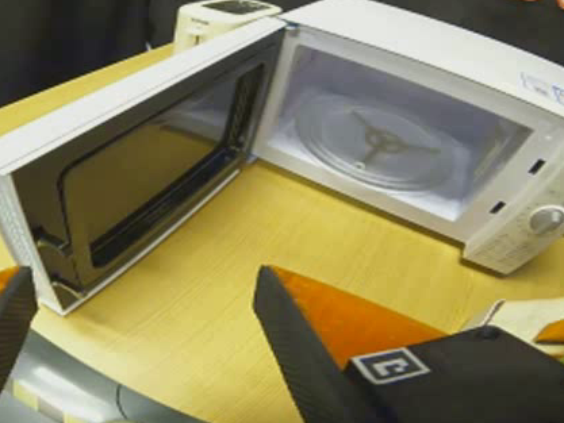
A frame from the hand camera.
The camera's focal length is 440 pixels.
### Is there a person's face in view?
No, there is no face in view.

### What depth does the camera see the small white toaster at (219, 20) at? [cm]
61.4 cm.

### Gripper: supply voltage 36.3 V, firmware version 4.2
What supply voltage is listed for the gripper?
36.3 V

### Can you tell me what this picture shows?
A white microwave stands on a table with its door wide open and an empty glass turntable inside, seen past the black and orange fingers of a gripper.

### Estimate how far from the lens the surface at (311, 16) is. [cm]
40.3 cm.

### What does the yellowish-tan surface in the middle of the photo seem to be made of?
It seems to be made of wood or a wood-look laminate.

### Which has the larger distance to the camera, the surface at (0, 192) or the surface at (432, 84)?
The surface at (432, 84).

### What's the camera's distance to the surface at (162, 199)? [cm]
40.5 cm.

